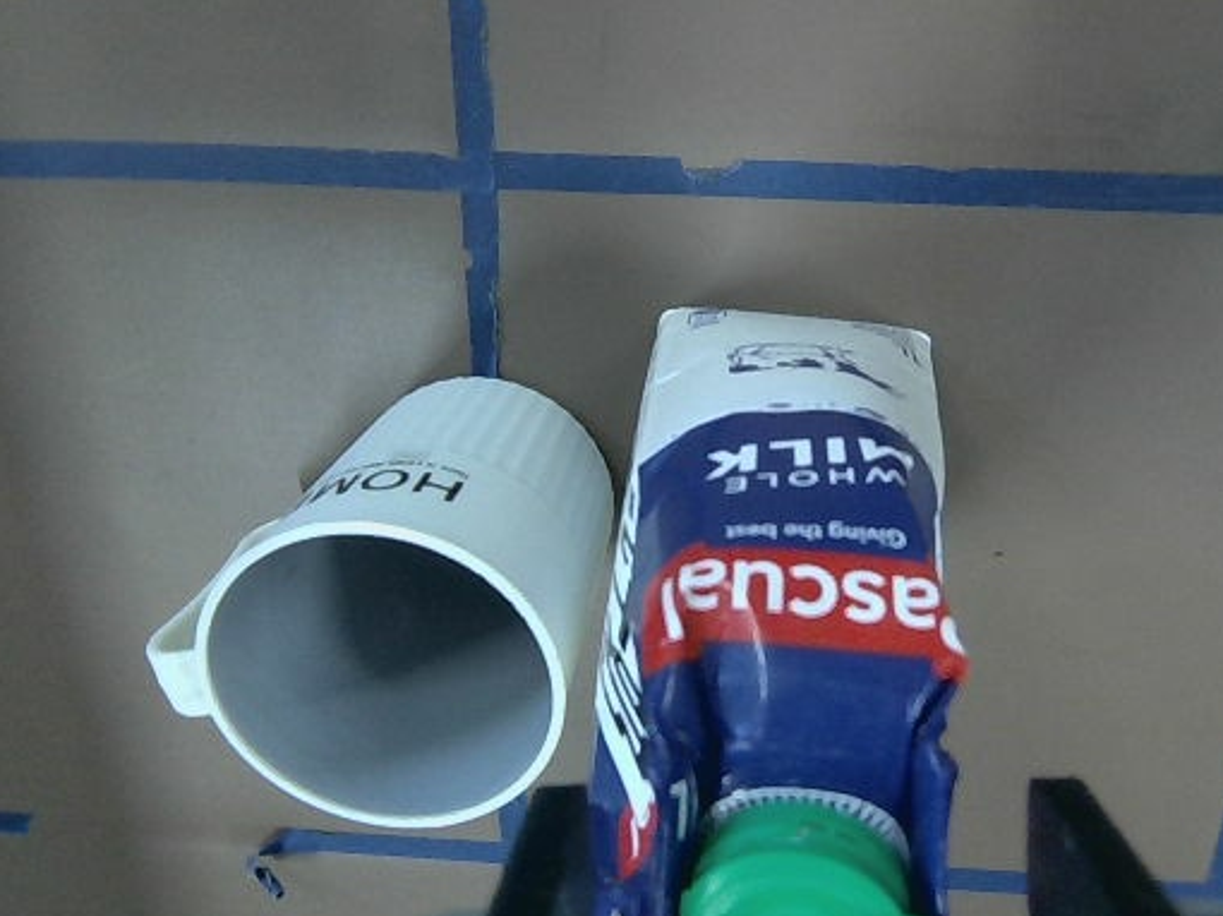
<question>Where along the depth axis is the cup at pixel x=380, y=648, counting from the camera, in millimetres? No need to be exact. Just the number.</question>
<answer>308</answer>
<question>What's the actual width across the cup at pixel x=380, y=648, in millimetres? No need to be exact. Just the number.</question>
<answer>78</answer>
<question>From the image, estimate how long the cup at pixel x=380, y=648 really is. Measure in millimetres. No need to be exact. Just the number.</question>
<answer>116</answer>
